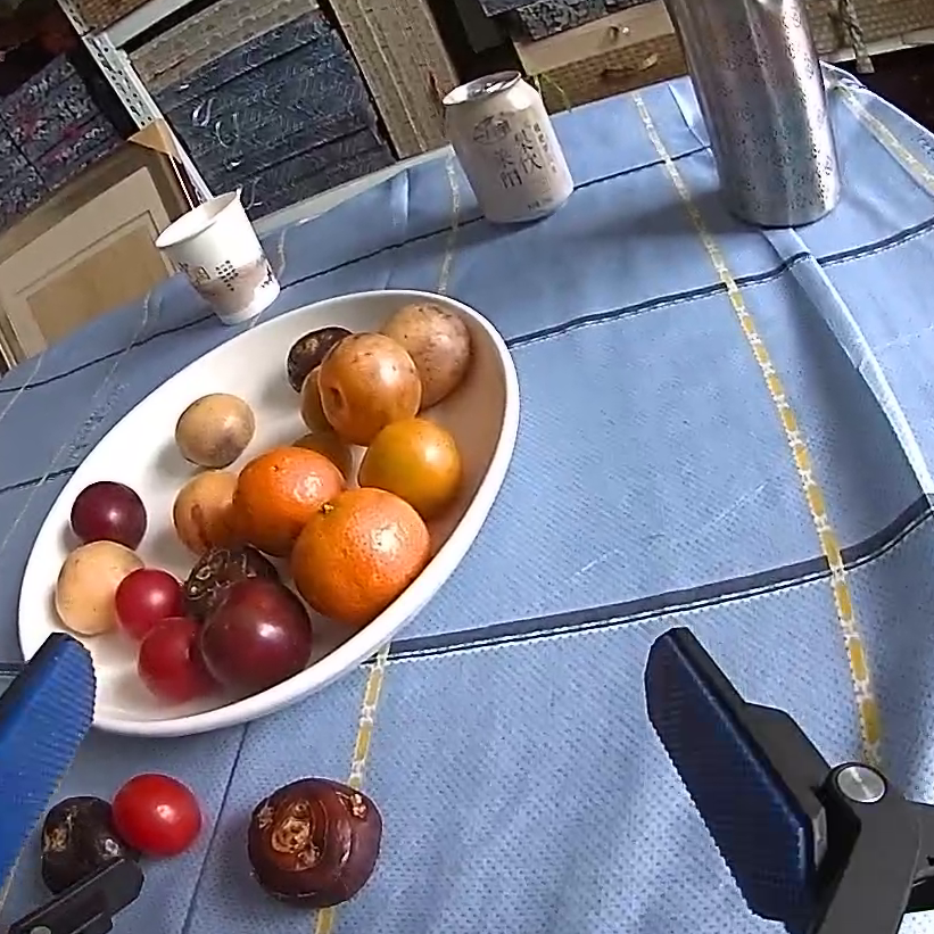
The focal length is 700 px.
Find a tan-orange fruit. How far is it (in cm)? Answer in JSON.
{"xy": [365, 547], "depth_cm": 21.8}
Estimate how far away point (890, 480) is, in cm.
18.2
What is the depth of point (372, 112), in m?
1.242
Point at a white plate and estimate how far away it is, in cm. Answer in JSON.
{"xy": [138, 454], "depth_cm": 38.7}
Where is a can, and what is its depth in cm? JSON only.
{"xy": [497, 125], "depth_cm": 38.6}
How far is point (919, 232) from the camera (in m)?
0.252
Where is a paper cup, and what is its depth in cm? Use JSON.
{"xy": [213, 244], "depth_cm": 47.8}
